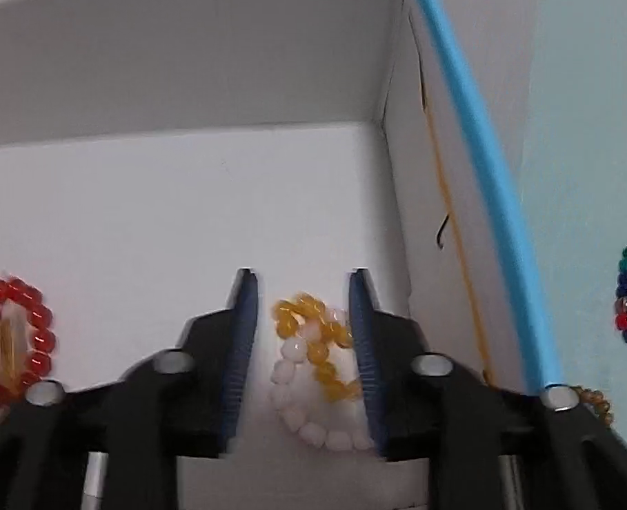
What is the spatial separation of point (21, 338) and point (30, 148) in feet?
0.471

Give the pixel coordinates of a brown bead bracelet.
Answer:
(592, 401)

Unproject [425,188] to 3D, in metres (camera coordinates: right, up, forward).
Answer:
(0.047, 0.027, 0.171)

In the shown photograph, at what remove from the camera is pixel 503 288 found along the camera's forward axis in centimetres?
10.3

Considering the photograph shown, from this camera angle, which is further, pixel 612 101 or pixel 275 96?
pixel 612 101

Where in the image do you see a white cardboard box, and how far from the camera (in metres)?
(158,66), 0.207 metres

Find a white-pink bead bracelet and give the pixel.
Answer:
(304,412)

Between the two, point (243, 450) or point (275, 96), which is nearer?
point (243, 450)

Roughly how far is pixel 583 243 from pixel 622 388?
93 mm

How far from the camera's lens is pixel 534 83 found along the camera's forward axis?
28.3cm

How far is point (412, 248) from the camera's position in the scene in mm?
208

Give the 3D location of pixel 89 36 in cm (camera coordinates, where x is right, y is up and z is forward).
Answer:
(-12.1, 11.1, 18.1)

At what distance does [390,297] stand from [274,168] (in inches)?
3.97

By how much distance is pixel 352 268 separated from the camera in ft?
0.728

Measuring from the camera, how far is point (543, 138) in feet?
0.846

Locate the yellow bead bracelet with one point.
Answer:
(316, 342)

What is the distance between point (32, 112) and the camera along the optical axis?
0.743 feet

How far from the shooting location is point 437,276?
16.5 centimetres

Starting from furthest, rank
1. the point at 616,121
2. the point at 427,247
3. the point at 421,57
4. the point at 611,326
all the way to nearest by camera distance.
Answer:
the point at 616,121 > the point at 611,326 > the point at 427,247 > the point at 421,57

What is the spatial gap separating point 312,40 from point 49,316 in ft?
0.685

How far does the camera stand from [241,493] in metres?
0.179
